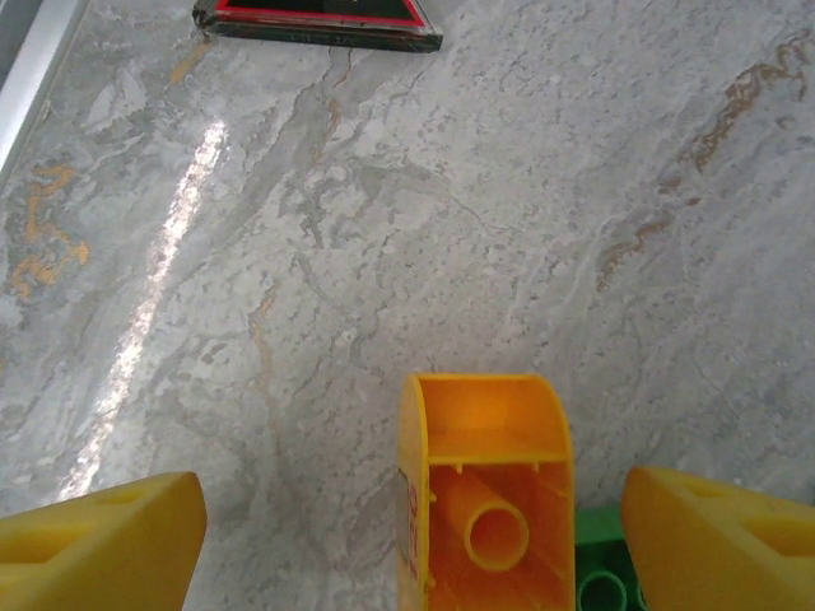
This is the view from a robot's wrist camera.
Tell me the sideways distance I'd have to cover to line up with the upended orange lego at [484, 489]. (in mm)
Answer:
15 mm to the right
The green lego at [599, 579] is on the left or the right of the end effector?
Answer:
right
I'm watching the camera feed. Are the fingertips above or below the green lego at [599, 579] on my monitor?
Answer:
above
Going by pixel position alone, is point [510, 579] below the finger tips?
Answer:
yes
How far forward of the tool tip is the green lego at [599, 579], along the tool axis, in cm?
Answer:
approx. 1.3 cm
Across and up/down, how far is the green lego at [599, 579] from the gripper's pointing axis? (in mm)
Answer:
47 mm to the right / 43 mm down
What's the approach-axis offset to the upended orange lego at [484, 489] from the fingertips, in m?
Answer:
approx. 0.008 m
